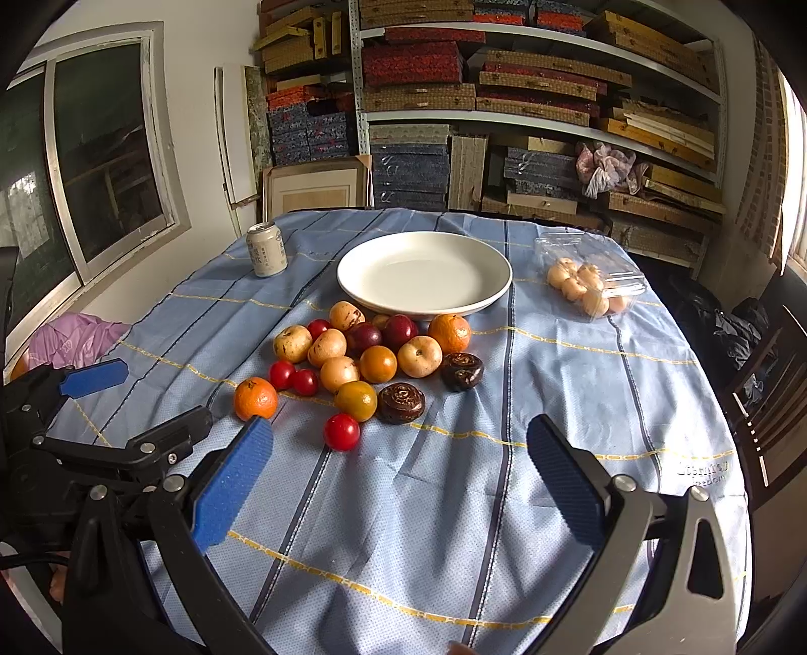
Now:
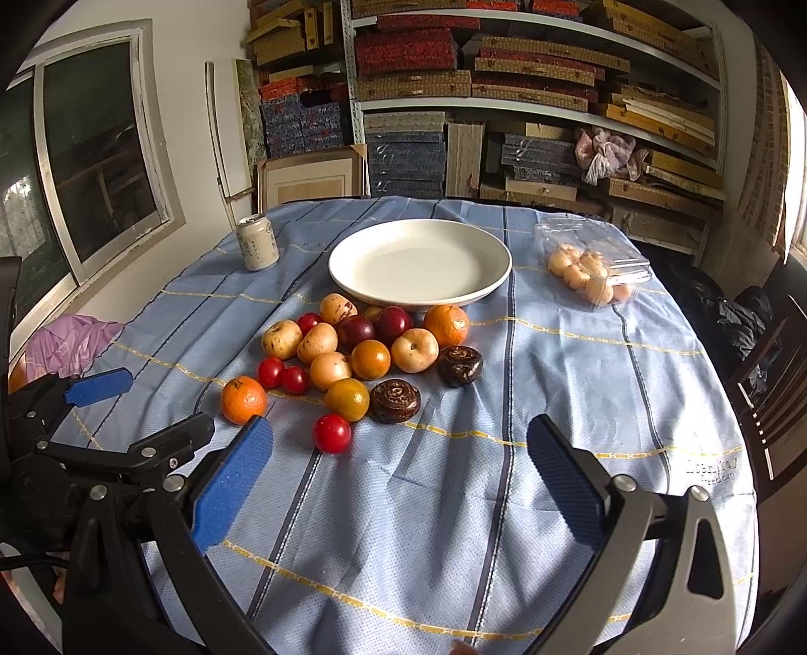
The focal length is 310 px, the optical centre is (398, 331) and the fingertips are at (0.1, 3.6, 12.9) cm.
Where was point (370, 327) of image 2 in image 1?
[378, 334]
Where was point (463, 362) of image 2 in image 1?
[465, 368]
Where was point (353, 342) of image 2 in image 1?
[361, 347]
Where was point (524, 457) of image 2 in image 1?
[522, 456]
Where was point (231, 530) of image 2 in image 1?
[239, 525]
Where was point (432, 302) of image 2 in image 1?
[436, 311]
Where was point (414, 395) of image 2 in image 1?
[419, 398]
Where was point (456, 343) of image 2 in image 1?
[459, 350]
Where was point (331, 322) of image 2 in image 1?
[340, 328]
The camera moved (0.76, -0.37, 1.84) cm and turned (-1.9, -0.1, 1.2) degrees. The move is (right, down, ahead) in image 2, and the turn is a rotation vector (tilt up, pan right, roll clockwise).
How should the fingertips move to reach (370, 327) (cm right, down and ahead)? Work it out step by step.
Match in image 1: (378, 334)
Lens distortion: small
With the camera's turn undone = (378, 334) rotated by (1.9, 0.1, -1.2) degrees = (378, 324)
Shift in x = 378 - 370 = 8 px, too small to triangulate
Depth ≈ 31.5 cm
Right of the camera = (x - centre x) · depth / focal length = (370 - 398) · 31.5 / 310 = -2.8 cm
Down from the camera = (y - centre y) · depth / focal length = (327 - 331) · 31.5 / 310 = -0.4 cm
From the fingertips = (right, down, depth) - fingertips = (-2.8, -0.4, 31.5) - (0.1, 3.6, 12.9) = (-2.9, -4.0, 18.6) cm
Is that point where the fingertips would close? no
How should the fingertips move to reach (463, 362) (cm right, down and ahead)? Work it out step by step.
Match in image 1: (465, 368)
Lens distortion: small
With the camera's turn undone = (465, 368) rotated by (1.9, 0.1, -1.2) degrees = (466, 356)
Shift in y = 356 - 362 = -6 px, too small to triangulate
Depth ≈ 28.0 cm
Right of the camera = (x - centre x) · depth / focal length = (463 - 398) · 28.0 / 310 = 5.9 cm
Down from the camera = (y - centre y) · depth / focal length = (362 - 331) · 28.0 / 310 = 2.8 cm
From the fingertips = (right, down, depth) - fingertips = (5.9, 2.8, 28.0) - (0.1, 3.6, 12.9) = (5.8, -0.8, 15.1) cm
Is that point where the fingertips would close? no
